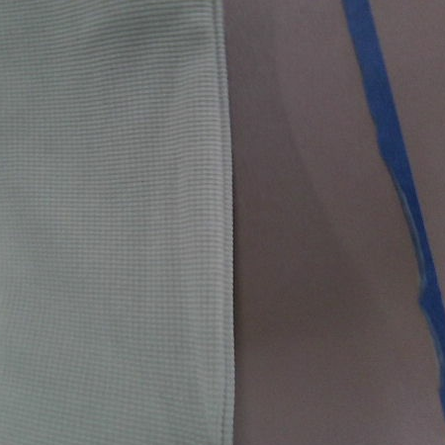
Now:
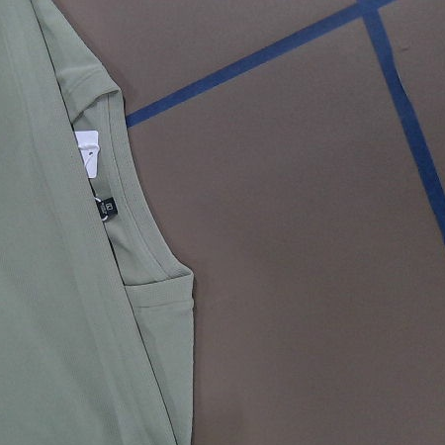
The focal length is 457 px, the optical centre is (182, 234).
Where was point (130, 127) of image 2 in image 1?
out of view
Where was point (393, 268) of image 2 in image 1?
[283, 127]
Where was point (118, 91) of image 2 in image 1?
out of view
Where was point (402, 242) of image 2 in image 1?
[300, 85]
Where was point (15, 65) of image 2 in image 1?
out of view
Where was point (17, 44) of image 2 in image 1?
out of view
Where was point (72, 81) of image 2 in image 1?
out of view
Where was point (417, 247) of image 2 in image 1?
[322, 93]
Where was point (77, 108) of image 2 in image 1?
out of view
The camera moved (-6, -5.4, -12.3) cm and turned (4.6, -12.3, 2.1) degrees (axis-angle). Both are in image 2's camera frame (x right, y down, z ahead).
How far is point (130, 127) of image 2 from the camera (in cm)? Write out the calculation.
Same point in image 1: out of view, so can't triangulate
Depth by eye ≈ 37.1 cm
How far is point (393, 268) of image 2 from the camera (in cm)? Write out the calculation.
Same point in image 1: (283, 127)
Lens distortion: small
Without the rotation = (283, 127) rotated by (-4.6, 12.3, -2.1) degrees = (386, 153)
Disparity in y = 153 − 268 = -115 px
Pixels from centre = 153 − 234 = -81 px
Depth = (focal length × move down − pixels from centre × move ahead) ÷ disparity = (457 × (-5.4) − (-81) × (-12.3)) ÷ (-115) = (-2467.8 − 996.3) ÷ (-115) = -3464.1 ÷ (-115) = 30.1 cm
